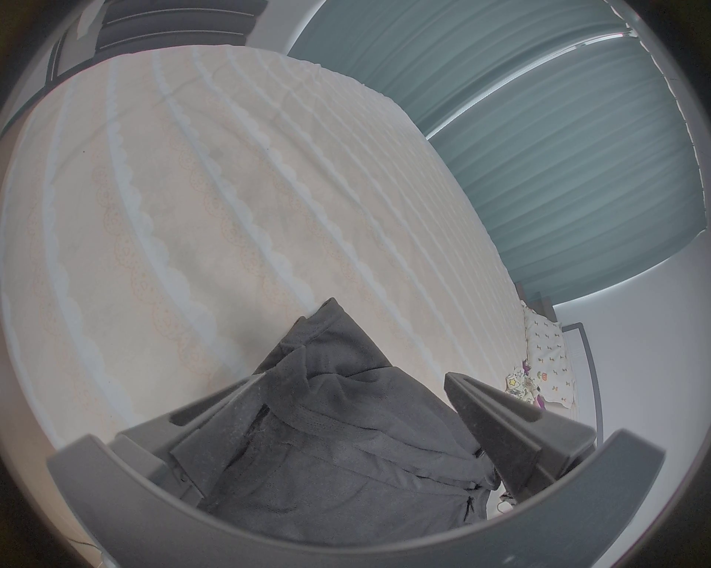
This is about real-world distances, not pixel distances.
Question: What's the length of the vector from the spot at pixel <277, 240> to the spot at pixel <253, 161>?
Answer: Roughly 0.099 m in a straight line.

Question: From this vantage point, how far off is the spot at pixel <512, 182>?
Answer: Roughly 1.003 m.

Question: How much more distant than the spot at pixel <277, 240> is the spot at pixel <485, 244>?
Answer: 0.644 m more distance.

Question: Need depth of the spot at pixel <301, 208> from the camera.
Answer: The camera is 0.188 m from the spot at pixel <301, 208>.

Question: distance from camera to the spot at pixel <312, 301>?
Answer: Around 0.164 m.

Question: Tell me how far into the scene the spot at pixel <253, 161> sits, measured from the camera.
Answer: The spot at pixel <253, 161> sits about 0.166 m away.

